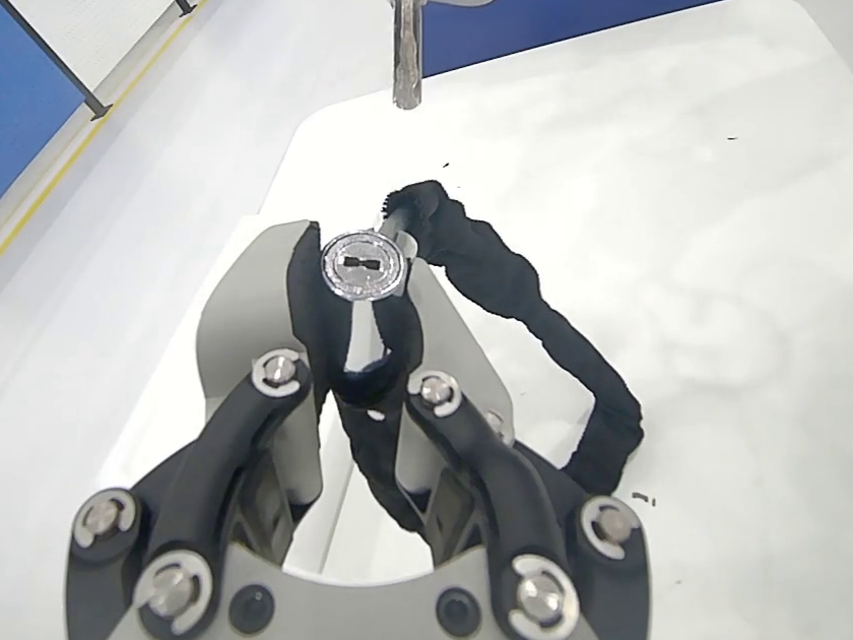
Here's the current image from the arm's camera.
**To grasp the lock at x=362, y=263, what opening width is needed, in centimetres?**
1.8 cm.

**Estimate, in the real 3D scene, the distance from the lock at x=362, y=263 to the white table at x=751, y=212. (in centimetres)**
37.7 cm.

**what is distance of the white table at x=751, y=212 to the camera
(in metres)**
0.345 m.

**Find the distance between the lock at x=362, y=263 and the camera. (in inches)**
4.2 in.

